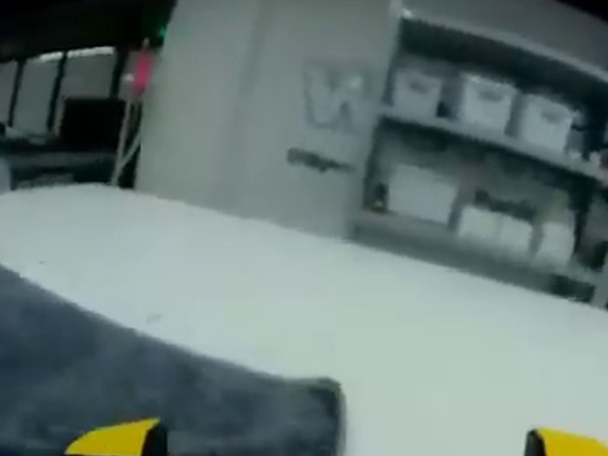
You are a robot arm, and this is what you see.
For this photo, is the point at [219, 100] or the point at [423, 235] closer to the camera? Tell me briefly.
the point at [423, 235]
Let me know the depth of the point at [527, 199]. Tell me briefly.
It's about 7.4 ft away.
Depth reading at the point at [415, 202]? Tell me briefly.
6.9 ft or so.
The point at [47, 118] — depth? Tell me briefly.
Around 11.5 ft.
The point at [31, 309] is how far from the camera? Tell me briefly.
0.9 ft, roughly.
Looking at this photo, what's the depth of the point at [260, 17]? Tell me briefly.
Roughly 7.9 ft from the viewpoint.
